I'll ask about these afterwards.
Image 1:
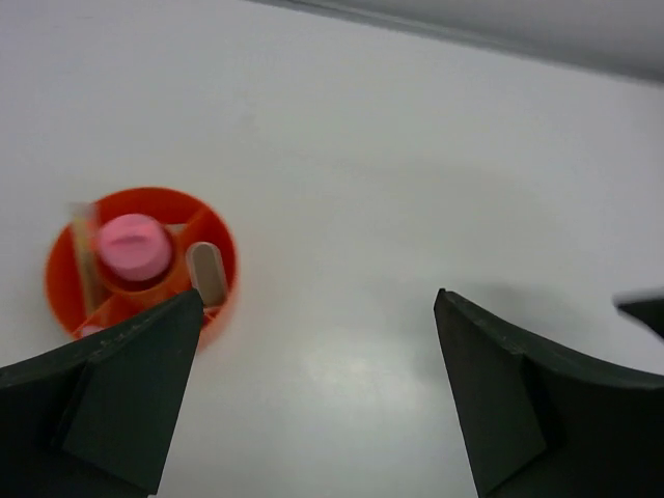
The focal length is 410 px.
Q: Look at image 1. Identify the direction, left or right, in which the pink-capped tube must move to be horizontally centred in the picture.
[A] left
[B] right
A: B
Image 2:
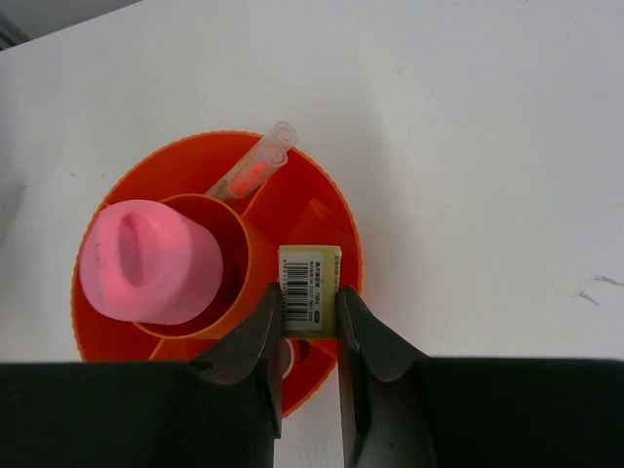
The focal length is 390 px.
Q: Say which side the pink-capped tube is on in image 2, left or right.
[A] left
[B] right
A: A
